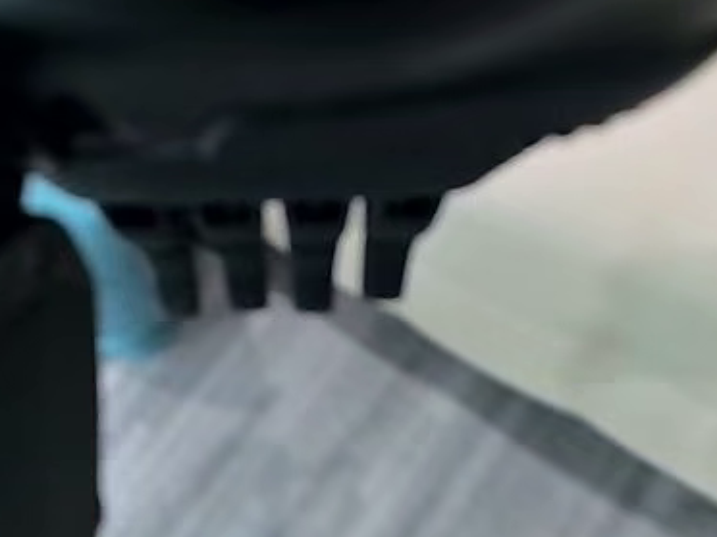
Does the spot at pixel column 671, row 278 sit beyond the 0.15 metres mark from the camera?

Yes

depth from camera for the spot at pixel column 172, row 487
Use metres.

0.656

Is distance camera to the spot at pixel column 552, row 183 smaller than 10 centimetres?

No

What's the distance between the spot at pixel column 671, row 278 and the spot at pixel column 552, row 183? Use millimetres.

63

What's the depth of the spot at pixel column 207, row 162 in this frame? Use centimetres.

7.2

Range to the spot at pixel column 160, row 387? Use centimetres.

72.4

